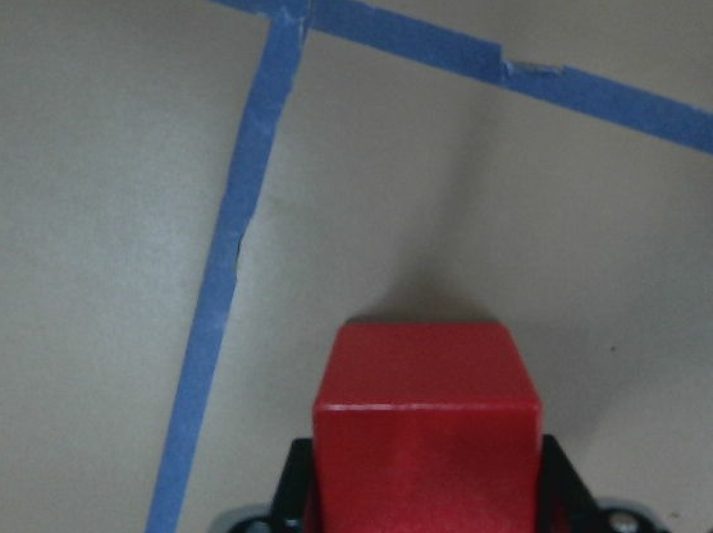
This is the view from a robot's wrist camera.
| the surface at (209, 183) distance from lens | 16.7 centimeters |
| range to the surface at (464, 515) | 13.2 centimeters |
| 3D dist the surface at (407, 76) to the surface at (209, 183) | 6.2 centimeters |
| distance the surface at (639, 505) to the surface at (594, 254) | 8.2 centimeters |
